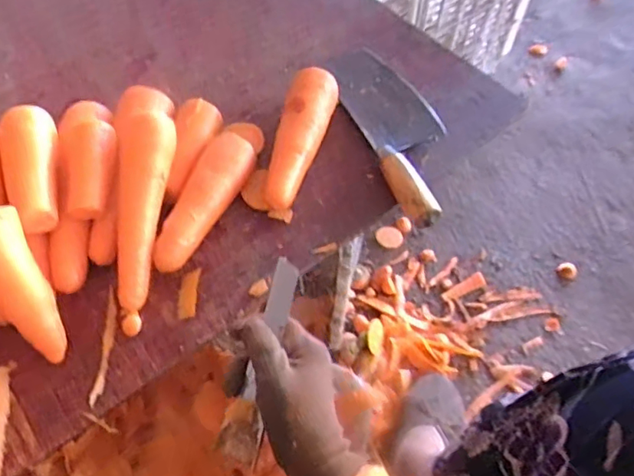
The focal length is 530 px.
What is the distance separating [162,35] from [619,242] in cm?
78.4

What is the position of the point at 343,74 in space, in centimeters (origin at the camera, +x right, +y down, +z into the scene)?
(3.1, -19.8, 65.0)

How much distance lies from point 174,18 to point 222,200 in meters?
0.32

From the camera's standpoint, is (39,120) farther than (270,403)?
Yes

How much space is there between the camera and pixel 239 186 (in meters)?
0.55

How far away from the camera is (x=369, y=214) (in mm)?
553

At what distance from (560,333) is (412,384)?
254 mm

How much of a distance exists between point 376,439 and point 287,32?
56.6 cm

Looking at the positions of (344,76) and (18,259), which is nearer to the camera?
(18,259)

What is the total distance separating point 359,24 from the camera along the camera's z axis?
2.294ft

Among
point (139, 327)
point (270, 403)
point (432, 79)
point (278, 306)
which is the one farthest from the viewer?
point (432, 79)

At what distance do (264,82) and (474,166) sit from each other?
1.586ft

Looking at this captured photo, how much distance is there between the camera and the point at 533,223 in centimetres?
94.7

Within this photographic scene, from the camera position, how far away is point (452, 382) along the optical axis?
0.80m

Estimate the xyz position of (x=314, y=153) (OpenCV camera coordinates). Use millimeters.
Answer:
(-3, -90, 567)

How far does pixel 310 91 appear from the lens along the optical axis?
57.6cm

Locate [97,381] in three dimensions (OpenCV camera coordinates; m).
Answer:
(-0.196, 0.128, 0.463)

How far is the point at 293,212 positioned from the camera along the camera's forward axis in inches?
21.86

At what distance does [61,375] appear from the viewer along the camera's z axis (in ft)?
1.55

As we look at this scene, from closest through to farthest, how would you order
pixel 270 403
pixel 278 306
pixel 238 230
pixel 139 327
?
pixel 270 403 → pixel 278 306 → pixel 139 327 → pixel 238 230

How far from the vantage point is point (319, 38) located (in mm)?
688

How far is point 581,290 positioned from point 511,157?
0.874 ft

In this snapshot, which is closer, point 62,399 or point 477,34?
point 62,399
